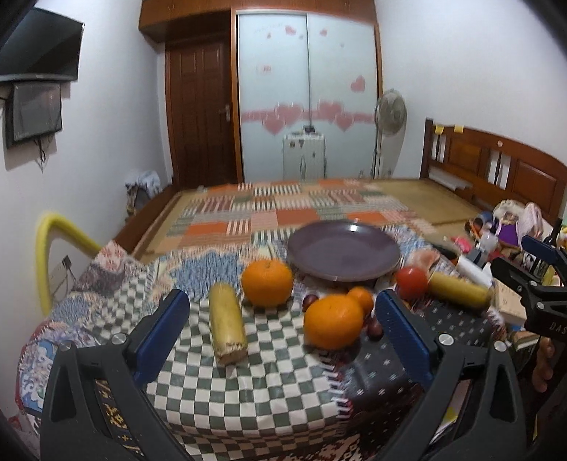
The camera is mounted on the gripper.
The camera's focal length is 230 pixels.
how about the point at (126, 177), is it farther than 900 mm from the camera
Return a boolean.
True
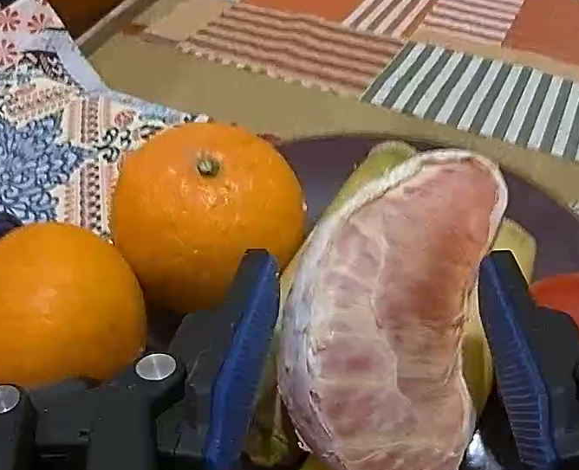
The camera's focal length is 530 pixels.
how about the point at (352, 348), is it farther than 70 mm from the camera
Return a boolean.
True
